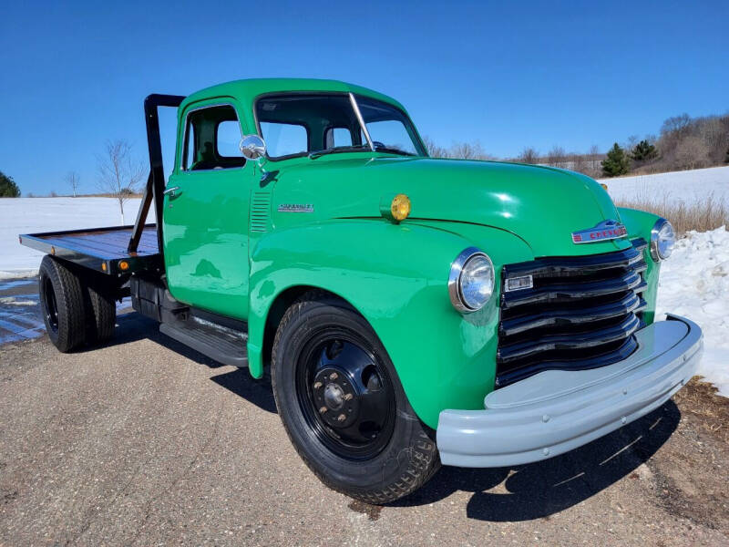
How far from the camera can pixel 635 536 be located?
2244mm

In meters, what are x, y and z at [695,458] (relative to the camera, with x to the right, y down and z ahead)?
(1.79, 1.00, 2.91)

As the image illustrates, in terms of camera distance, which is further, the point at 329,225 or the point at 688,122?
the point at 688,122

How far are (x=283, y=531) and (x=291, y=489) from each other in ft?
1.16

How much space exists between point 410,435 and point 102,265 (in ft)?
10.2

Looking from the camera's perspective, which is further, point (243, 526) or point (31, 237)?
point (31, 237)

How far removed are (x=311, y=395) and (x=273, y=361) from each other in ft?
0.87

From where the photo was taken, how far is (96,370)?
4590 millimetres

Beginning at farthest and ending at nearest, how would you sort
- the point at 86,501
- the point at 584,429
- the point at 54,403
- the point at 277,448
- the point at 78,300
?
the point at 78,300 → the point at 54,403 → the point at 277,448 → the point at 86,501 → the point at 584,429

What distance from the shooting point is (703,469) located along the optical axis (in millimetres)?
2795

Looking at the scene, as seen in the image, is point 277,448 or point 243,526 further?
point 277,448

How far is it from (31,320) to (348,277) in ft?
18.7

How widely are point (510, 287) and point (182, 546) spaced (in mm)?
1730

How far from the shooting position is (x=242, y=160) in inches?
145

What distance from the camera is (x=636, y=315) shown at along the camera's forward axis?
2.85 meters

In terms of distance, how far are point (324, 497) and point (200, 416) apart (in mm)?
1346

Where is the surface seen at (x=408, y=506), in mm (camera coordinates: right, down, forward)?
(207, 1089, 2518)

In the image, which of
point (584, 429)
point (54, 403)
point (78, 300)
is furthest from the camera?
point (78, 300)

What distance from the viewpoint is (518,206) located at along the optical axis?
249 cm

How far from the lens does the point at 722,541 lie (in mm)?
2191

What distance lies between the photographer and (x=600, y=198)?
2750 millimetres

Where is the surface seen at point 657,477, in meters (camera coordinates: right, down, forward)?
(1.48, 1.03, 2.72)

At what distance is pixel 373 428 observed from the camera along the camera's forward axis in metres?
2.48
